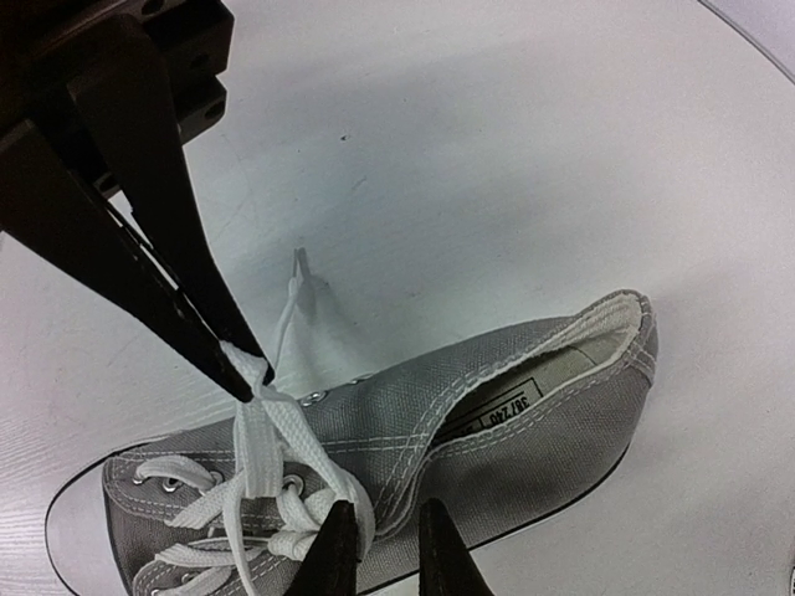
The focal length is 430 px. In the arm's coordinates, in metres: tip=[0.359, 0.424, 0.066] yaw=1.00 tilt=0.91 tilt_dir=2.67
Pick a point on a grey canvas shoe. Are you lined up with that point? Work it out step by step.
Grey canvas shoe: pixel (509, 421)
Spot straight below the gripper: (403, 510)
Gap right in the picture ≈ 0.031 m
Gap up in the picture ≈ 0.024 m
Picture right, in the arm's axes = (cos(yaw), sin(yaw)) = (cos(1.00), sin(1.00)) = (0.540, 0.841)
Picture up, in the arm's axes = (-sin(yaw), cos(yaw)) = (-0.841, 0.540)
Move = gap right × picture right + gap up × picture up = 0.031 × (0.540, 0.841) + 0.024 × (-0.841, 0.540) = (-0.003, 0.039) m
Goal = tip + move = (0.359, 0.424) + (-0.003, 0.039) = (0.356, 0.463) m
Length of the move = √((-0.003)² + 0.039²) = 0.039 m
Lined up (within 0.02 m)? 0.039 ≥ 0.02, so no
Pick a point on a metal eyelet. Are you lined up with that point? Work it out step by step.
Metal eyelet: pixel (291, 481)
Spot straight below the gripper: (403, 510)
Gap right in the picture ≈ -0.031 m
Gap up in the picture ≈ 0.007 m
Picture right, in the arm's axes = (cos(yaw), sin(yaw)) = (cos(1.00), sin(1.00)) = (0.540, 0.841)
Picture up, in the arm's axes = (-sin(yaw), cos(yaw)) = (-0.841, 0.540)
Move = gap right × picture right + gap up × picture up = -0.031 × (0.540, 0.841) + 0.007 × (-0.841, 0.540) = (-0.023, -0.022) m
Goal = tip + move = (0.359, 0.424) + (-0.023, -0.022) = (0.336, 0.402) m
Length of the move = √((-0.023)² + (-0.022)²) = 0.032 m
Lined up (within 0.02 m)? 0.032 ≥ 0.02, so no
